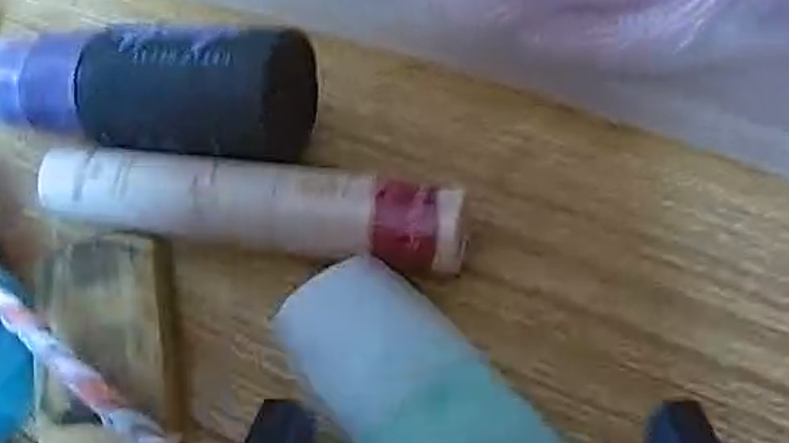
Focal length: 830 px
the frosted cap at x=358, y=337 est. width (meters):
0.023
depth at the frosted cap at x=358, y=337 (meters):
0.123
